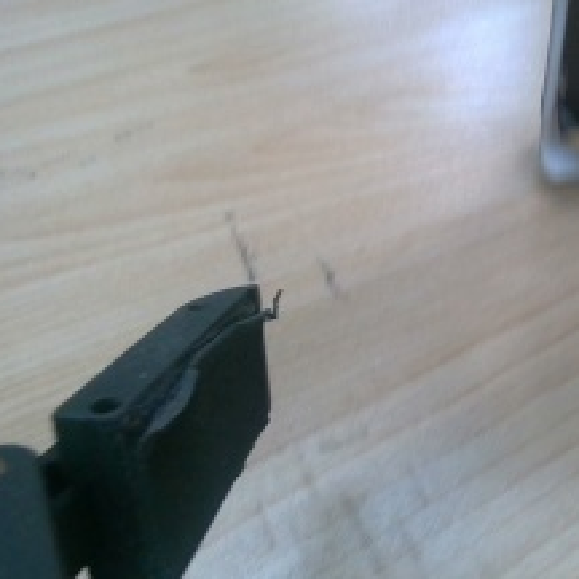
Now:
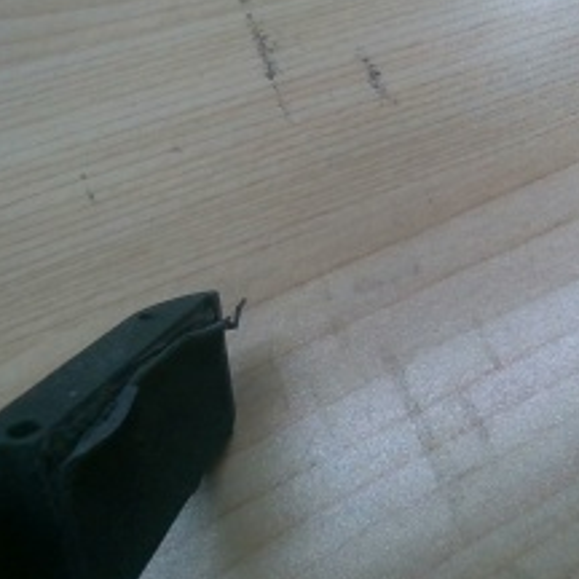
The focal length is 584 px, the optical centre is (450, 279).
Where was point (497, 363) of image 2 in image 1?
[425, 500]
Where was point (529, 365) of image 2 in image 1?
[449, 501]
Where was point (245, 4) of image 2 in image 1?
[230, 219]
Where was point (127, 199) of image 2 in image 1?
hidden
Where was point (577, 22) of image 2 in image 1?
[480, 228]
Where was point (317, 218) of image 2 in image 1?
[291, 394]
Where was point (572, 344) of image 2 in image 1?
[479, 482]
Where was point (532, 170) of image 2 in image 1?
[448, 348]
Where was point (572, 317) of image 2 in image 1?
[478, 462]
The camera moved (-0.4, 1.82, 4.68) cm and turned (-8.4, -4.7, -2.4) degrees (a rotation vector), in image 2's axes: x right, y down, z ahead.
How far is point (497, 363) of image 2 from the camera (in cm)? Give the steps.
Same point in image 1: (425, 500)
Lens distortion: small
Without the rotation = (425, 500) rotated by (8.4, 4.7, 2.4) degrees = (466, 406)
Shift in y = 406 - 363 = 43 px
Pixels from centre = 406 - 279 = 127 px
Depth = (focal length * move down - pixels from centre * move ahead) / shift = (584 * 1.82 - 127 * 4.68) / 43 = (1062.88 - 594.36) / 43 = 468.52 / 43 = 10.9 cm
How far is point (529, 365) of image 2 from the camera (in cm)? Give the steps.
Same point in image 1: (449, 501)
Lens distortion: small
Without the rotation = (449, 501) rotated by (8.4, 4.7, 2.4) degrees = (489, 409)
Shift in y = 409 - 365 = 44 px
Pixels from centre = 409 - 279 = 130 px
Depth = (focal length * move down - pixels from centre * move ahead) / shift = (584 * 1.82 - 130 * 4.68) / 44 = (1062.88 - 608.4) / 44 = 454.48 / 44 = 10.3 cm
